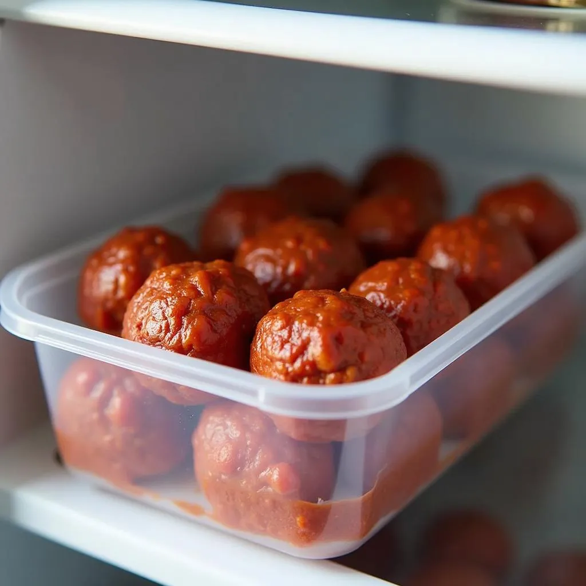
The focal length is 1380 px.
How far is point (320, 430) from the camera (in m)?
0.36
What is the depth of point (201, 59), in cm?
48.4
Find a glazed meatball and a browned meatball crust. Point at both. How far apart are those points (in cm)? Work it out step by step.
Glazed meatball: pixel (325, 352), depth ≈ 35.0 cm
Browned meatball crust: pixel (197, 317), depth ≈ 37.1 cm
Gap in the image plane ≈ 3.5 cm
Depth gap = 37.1 − 35.0 = 2.1 cm
Distance = √(gap in the image plane² + depth gap²) = √(3.5² + 2.1²) = 4.1 cm
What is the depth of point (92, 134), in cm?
44.3
